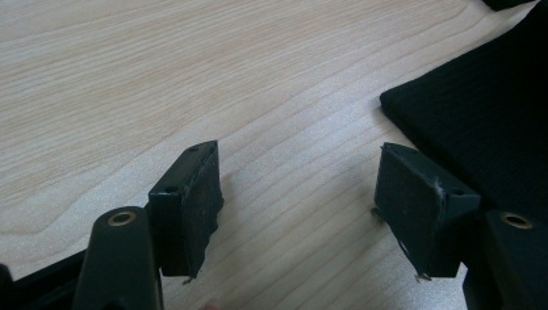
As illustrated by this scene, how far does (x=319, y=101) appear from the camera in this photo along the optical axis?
0.126 meters

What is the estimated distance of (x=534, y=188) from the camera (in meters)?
0.106

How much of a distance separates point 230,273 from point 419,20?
0.152 m

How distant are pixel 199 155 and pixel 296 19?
101 mm

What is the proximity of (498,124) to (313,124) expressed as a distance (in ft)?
0.250

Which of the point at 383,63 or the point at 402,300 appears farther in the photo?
the point at 383,63

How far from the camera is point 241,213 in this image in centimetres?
10.5

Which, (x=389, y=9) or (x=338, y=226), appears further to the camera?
(x=389, y=9)

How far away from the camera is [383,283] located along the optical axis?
9.6cm

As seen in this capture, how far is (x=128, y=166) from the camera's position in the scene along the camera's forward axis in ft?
0.369

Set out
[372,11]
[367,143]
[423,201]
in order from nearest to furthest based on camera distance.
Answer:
[423,201] → [367,143] → [372,11]

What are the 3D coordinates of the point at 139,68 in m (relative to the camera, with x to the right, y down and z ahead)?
(-0.062, -0.040, 0.132)

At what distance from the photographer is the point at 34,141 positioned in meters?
0.117

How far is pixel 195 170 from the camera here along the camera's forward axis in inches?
2.95

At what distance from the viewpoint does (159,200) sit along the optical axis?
64mm

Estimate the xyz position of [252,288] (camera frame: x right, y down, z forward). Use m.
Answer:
(-0.007, 0.045, 0.095)

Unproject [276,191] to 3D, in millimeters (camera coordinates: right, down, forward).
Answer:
(1, 14, 109)

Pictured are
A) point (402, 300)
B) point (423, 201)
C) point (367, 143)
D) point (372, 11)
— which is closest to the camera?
point (423, 201)

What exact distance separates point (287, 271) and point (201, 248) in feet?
0.113

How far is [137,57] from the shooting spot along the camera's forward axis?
13.5 centimetres

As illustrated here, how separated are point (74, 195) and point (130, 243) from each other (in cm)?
6.9

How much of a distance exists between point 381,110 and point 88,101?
12.9 cm

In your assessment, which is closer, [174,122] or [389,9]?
[174,122]
